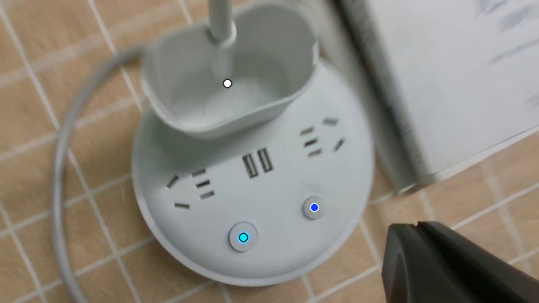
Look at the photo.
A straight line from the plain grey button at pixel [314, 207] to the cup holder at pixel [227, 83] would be 0.08m long.
